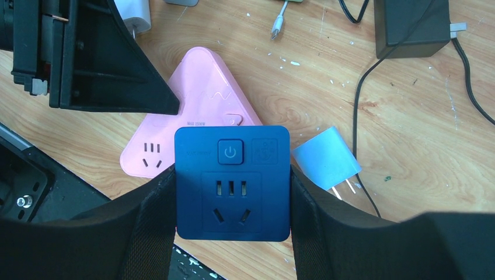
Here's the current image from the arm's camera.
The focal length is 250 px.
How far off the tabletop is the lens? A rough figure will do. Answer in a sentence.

It's 24 centimetres up.

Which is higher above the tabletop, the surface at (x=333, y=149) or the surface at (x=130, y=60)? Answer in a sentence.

It's the surface at (x=130, y=60).

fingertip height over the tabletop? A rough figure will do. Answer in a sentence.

I'd estimate 9 centimetres.

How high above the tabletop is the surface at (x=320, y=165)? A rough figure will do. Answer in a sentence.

Its height is 3 centimetres.

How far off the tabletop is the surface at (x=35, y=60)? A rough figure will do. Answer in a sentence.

It's 13 centimetres up.

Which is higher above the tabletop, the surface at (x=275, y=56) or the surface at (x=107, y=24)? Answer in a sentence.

It's the surface at (x=107, y=24).

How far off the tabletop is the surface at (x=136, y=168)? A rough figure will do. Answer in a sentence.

It's 3 centimetres up.

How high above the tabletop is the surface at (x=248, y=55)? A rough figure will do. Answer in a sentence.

Its height is 0 centimetres.

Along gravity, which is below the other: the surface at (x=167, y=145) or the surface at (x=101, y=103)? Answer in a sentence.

It's the surface at (x=167, y=145).

